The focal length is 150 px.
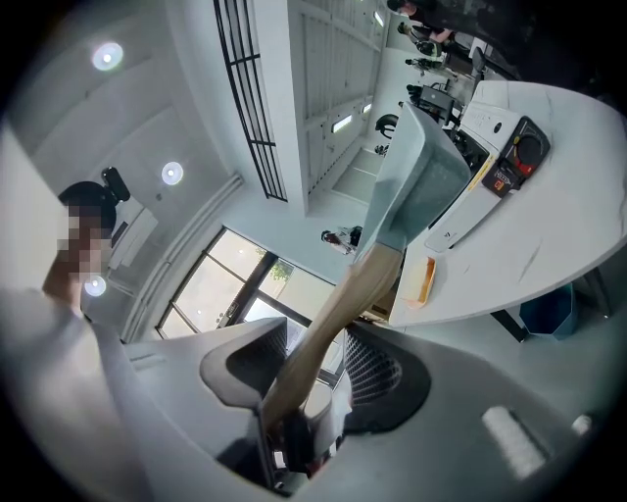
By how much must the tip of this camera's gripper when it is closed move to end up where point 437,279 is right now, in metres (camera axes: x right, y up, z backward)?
(0.299, -0.023, -0.186)

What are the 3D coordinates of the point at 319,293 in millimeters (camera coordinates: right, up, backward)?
(86, -934, -2966)

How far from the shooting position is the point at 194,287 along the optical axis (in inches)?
116.65

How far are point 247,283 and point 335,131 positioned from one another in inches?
146.96

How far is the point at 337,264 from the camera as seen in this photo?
9.803 feet

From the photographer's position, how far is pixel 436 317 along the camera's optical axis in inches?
9.38

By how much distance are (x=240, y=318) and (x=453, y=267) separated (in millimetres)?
3370

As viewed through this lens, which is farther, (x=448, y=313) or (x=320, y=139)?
(x=320, y=139)

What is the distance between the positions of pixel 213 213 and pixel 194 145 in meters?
1.69

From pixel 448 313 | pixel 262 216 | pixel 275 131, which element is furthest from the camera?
pixel 262 216

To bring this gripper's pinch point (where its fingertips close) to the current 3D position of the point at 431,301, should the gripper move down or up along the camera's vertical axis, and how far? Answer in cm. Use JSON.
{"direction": "down", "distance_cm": 6.9}

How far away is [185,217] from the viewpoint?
113.03 inches

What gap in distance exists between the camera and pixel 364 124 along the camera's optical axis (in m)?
4.22

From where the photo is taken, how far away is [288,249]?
3.17 m

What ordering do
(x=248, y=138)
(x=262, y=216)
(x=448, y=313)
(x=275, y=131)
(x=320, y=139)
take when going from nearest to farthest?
(x=448, y=313) → (x=275, y=131) → (x=248, y=138) → (x=320, y=139) → (x=262, y=216)

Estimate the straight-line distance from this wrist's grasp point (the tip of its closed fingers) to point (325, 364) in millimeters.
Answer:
3184

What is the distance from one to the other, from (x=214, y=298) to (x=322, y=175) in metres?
4.17

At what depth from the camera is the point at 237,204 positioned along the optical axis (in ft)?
12.17

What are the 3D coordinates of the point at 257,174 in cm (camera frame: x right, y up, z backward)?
(-143.6, 182.5, -327.6)

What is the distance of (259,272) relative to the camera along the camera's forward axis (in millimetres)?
3115

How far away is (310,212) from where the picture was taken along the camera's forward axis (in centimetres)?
352.4

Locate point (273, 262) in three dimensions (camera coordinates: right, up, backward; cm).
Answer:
(-94.5, -31.6, -325.8)

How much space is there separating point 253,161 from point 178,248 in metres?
2.68

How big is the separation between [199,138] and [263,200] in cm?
214.1

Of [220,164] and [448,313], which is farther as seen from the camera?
[220,164]

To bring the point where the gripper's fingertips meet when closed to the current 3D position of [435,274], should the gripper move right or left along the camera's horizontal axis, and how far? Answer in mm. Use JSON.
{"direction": "right", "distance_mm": 306}

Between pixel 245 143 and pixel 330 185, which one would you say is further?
pixel 330 185
